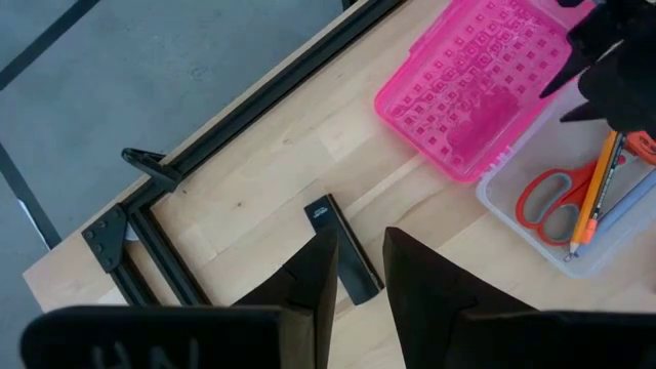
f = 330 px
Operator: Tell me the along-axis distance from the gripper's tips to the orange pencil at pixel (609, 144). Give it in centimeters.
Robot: Roughly 23.5 cm.
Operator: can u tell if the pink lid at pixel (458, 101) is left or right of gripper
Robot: Right, I think.
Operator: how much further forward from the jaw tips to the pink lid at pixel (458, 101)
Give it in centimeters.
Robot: 28.2 cm.
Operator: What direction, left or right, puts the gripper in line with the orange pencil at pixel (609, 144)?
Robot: Looks like right.
